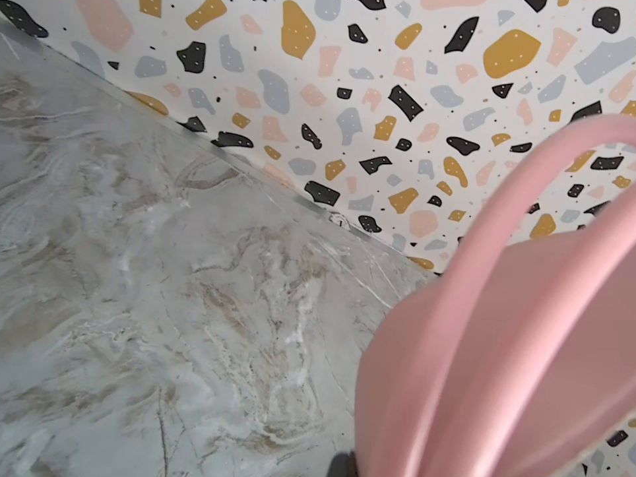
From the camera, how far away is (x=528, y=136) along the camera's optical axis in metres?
0.586

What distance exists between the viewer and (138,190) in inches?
20.09

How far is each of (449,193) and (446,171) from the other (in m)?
0.045

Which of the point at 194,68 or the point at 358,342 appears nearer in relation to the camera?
the point at 194,68

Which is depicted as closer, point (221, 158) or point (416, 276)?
point (221, 158)

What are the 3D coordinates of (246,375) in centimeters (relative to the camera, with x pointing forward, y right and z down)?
(48.0, -7.0, 13.3)

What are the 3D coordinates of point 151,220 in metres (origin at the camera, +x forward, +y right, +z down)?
(0.502, -0.172, -0.019)

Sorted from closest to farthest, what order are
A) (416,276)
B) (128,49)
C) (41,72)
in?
(41,72), (128,49), (416,276)

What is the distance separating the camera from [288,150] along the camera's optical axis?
639 mm

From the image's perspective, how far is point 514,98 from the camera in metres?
0.545

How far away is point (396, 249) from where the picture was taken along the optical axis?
0.775 meters

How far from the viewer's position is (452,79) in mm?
533

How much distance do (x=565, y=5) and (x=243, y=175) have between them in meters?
0.435

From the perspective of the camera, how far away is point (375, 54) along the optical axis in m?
0.520

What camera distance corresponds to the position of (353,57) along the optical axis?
0.527 meters

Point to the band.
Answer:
(472, 361)

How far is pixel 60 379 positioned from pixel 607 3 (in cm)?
63.2

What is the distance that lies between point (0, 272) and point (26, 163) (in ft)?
0.355
